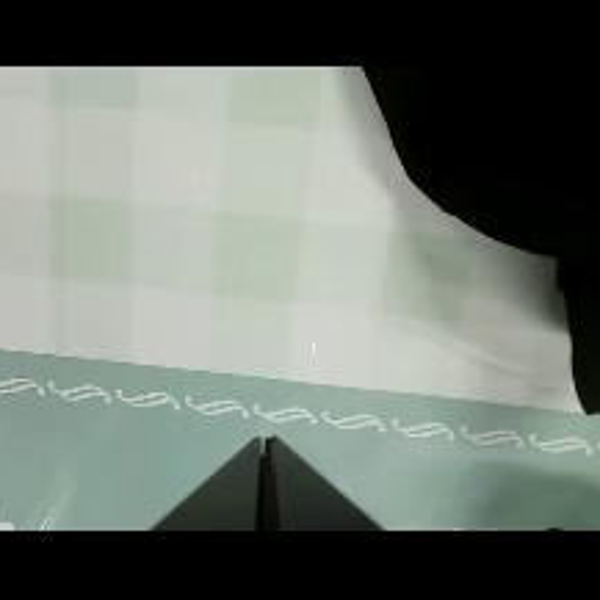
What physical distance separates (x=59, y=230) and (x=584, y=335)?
269 mm

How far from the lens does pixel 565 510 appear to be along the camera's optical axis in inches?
14.30

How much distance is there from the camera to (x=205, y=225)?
1.023 feet

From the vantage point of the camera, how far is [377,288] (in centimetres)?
32.4

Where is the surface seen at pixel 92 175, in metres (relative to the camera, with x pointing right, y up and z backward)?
(-0.100, 0.060, -0.303)

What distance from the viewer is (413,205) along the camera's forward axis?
0.313 metres

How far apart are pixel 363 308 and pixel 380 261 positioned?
0.083ft

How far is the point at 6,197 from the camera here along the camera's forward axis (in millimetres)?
305

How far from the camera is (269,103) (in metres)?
0.298

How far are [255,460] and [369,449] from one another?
0.187m

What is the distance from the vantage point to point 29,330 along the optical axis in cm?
32.3

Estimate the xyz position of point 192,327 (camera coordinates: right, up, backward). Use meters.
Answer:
(-0.056, -0.014, -0.326)

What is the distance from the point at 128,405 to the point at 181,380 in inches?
1.30

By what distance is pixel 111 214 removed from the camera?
1.013ft

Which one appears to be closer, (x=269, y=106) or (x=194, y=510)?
(x=194, y=510)

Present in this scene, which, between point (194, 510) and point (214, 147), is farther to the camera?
point (214, 147)

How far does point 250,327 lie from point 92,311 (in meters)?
0.082

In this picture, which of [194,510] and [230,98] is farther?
[230,98]

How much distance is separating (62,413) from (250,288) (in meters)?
0.124

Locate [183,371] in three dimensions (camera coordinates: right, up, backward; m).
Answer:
(-0.062, -0.038, -0.332)

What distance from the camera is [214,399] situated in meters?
0.336
